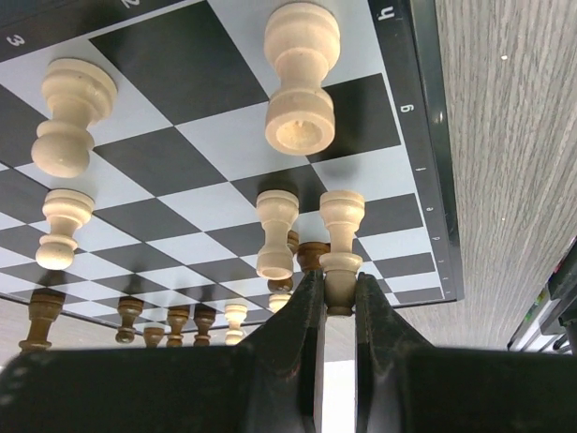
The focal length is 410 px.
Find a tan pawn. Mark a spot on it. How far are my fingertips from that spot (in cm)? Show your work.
Where the fingertips would meet: pixel (336, 276), depth ≈ 14.9 cm
Tan pawn: pixel (78, 88), depth ≈ 9.7 cm
Ahead = object depth − fingertip depth = 9.7 − 14.9 = -5.2 cm
Right of the fingertips ≈ -6.1 cm
Down from the fingertips ≈ -5.2 cm
Total distance = √(ahead² + right² + down²) = √((-5.2)² + (-6.1)² + (-5.2)²) = 9.6 cm
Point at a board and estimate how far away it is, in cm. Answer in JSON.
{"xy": [185, 163], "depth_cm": 13.7}
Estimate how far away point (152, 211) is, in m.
0.164
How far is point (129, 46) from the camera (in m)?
0.096
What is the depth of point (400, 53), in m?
0.101
